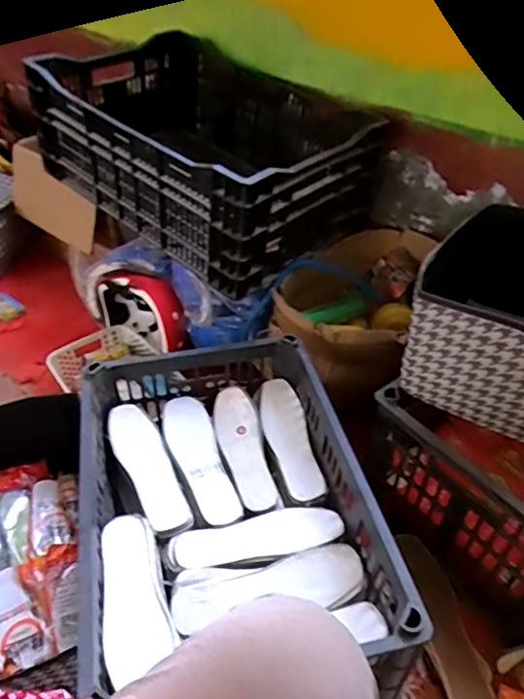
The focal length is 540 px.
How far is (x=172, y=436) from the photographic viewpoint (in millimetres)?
843

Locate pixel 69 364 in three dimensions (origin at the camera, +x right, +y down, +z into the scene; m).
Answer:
(-0.412, 0.032, 1.154)

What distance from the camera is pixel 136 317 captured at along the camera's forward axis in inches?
48.72

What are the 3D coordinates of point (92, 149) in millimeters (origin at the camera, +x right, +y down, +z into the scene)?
(-321, -380, 1021)

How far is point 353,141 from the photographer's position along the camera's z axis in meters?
0.97

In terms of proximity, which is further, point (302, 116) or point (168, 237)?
point (302, 116)

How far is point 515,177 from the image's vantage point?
0.97m

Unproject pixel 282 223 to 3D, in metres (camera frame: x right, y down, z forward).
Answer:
(0.036, -0.214, 0.920)

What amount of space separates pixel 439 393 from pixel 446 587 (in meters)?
0.31

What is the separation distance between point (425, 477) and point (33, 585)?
0.60 m

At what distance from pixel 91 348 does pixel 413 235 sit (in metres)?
0.73

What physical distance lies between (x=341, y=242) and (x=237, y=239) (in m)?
0.34

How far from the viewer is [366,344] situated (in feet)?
2.94

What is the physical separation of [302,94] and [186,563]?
3.046 ft

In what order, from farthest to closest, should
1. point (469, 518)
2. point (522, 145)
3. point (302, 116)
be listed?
point (302, 116) > point (522, 145) > point (469, 518)

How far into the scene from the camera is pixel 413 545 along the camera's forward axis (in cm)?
86.5

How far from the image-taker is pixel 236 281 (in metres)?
0.91

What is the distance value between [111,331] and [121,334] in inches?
1.01

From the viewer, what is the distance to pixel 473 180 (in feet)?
3.33

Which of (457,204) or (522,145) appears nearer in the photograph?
(522,145)

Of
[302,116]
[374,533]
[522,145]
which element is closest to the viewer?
[374,533]

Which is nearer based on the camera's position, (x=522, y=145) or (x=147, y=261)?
(x=522, y=145)

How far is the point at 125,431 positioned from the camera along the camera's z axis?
809 mm
